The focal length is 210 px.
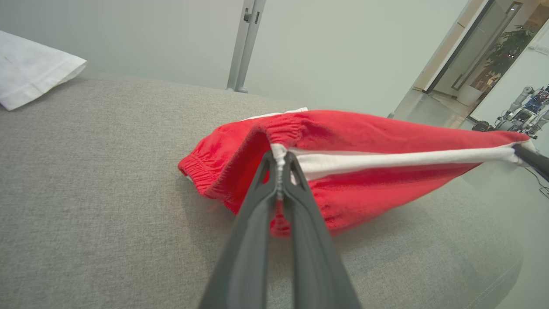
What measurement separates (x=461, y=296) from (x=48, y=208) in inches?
16.69

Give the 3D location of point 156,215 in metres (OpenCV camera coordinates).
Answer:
(-0.102, 0.053, 0.182)

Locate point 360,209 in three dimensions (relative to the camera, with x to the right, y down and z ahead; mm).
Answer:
(52, 33, 129)

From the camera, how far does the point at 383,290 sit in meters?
0.210

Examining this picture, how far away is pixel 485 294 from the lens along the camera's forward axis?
0.857 feet

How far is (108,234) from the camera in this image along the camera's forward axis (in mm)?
160

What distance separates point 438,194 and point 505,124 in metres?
2.895

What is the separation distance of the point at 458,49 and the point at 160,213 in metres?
5.135

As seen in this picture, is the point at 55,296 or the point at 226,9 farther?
the point at 226,9

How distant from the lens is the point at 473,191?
1.479 ft

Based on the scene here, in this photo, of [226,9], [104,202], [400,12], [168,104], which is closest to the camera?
[104,202]

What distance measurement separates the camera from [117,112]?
10.29 inches

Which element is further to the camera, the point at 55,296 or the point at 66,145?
the point at 66,145

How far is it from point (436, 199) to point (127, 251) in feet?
1.446

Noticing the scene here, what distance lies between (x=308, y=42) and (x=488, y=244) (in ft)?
2.389

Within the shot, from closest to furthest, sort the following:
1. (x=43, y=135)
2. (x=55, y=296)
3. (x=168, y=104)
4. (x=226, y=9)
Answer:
(x=55, y=296) → (x=43, y=135) → (x=168, y=104) → (x=226, y=9)

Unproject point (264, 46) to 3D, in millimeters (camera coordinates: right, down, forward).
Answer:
(-33, -367, 705)

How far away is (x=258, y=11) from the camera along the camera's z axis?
62.6 centimetres

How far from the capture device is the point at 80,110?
0.243 meters

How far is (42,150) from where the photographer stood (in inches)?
7.39

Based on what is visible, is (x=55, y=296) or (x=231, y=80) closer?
(x=55, y=296)

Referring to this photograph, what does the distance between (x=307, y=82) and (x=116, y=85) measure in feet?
2.280

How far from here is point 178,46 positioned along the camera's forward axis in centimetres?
59.7
